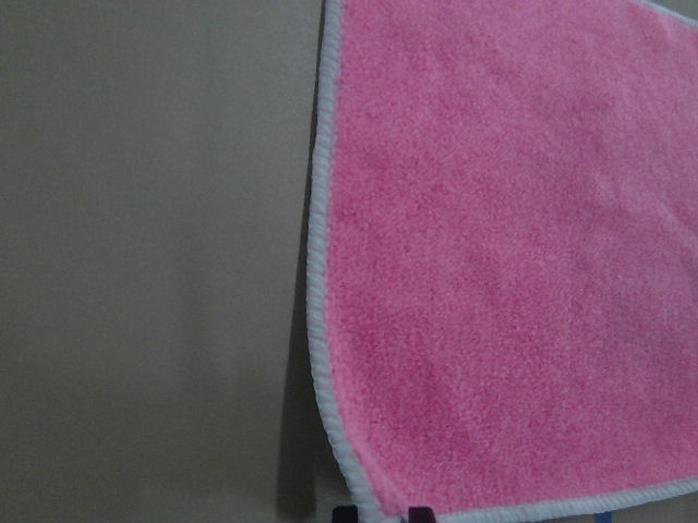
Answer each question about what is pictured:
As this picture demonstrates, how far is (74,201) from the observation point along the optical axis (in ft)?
0.486

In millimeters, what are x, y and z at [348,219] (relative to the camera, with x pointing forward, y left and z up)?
(180, 0, 16)

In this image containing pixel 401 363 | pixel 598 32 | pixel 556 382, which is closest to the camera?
pixel 401 363

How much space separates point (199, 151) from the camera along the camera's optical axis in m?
0.164

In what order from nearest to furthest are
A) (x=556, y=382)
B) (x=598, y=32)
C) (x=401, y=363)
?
(x=401, y=363)
(x=556, y=382)
(x=598, y=32)

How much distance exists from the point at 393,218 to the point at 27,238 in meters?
0.116

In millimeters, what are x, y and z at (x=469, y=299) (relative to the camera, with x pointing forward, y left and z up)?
(195, -46, -14)

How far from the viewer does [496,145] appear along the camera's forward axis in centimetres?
20.9

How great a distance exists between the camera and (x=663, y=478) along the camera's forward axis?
8.69 inches

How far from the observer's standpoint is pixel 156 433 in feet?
0.494

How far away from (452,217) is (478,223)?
0.012m

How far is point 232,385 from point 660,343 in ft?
0.640

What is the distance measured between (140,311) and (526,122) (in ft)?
0.559

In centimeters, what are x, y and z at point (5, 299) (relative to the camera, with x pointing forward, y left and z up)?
(13.9, 9.4, -1.0)

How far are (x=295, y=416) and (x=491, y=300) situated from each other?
8.8cm

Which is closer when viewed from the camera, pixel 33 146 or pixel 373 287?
pixel 33 146

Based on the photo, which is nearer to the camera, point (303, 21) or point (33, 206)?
point (33, 206)

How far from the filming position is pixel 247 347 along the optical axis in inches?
6.46

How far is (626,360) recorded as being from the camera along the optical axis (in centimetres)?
22.3

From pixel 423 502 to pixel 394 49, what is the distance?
167 mm

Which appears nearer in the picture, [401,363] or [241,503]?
[241,503]

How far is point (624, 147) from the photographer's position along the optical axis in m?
0.240

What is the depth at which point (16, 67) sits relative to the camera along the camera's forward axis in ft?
0.477
